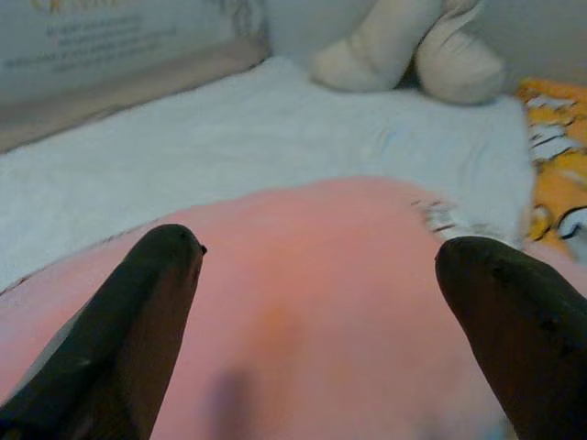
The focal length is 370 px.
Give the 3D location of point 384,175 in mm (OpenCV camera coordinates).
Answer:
(144, -67, 578)

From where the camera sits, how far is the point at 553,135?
2.276ft

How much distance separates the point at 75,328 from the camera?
6.1 centimetres

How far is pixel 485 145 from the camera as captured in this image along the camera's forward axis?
0.674 metres

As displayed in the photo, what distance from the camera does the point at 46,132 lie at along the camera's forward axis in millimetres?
684

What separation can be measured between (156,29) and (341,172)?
1.979 feet

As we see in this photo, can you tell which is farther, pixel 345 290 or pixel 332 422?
pixel 345 290

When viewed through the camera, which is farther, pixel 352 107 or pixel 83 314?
pixel 352 107

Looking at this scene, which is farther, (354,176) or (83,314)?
(354,176)

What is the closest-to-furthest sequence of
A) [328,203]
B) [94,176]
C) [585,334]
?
[585,334] < [328,203] < [94,176]

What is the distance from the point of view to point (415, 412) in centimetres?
15.7

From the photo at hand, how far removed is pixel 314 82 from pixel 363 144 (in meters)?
0.392

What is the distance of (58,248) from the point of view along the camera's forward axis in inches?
16.62

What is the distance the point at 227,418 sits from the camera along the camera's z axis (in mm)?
141

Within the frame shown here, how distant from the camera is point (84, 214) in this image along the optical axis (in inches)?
18.80

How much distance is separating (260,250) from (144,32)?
0.836 m

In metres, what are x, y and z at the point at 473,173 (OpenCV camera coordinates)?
(0.285, -0.071, 0.582)

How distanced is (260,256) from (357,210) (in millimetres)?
76

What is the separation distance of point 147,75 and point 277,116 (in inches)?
13.03

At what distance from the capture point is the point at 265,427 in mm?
142

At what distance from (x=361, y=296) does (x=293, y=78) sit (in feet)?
3.061

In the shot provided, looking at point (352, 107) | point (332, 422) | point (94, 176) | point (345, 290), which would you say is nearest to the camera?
point (332, 422)

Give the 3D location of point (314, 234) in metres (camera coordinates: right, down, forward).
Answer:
(0.012, 0.009, 0.213)
